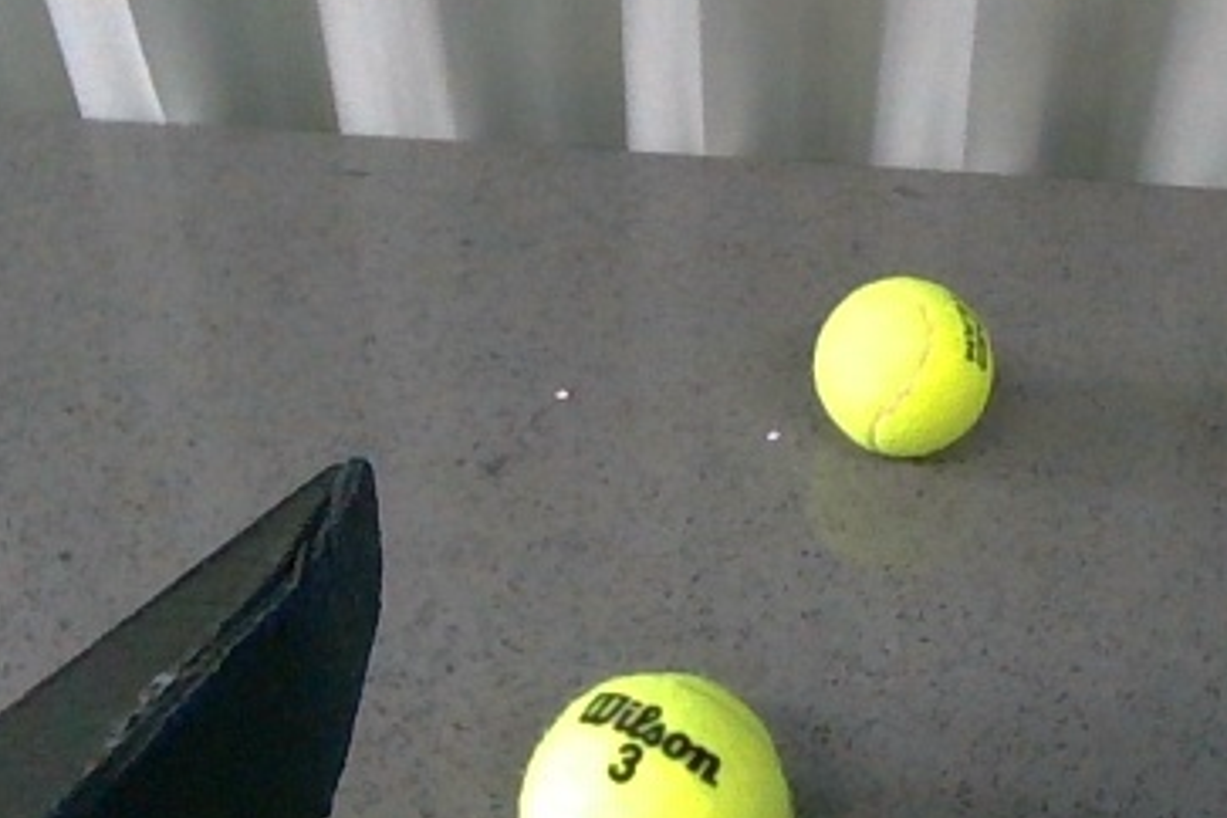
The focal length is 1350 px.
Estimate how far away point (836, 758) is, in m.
0.405
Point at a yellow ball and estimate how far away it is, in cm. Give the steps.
Location: (650, 792)
Opposite edges: (522, 816), (792, 816)
Apparent size = 792 − 522 = 270 px
Actual size ≈ 6.9 cm
Distance = focal length × actual size / apparent size = 1350 × 6.9 / 270 = 34.5 cm
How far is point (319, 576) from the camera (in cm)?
8.8
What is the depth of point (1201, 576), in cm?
47.9
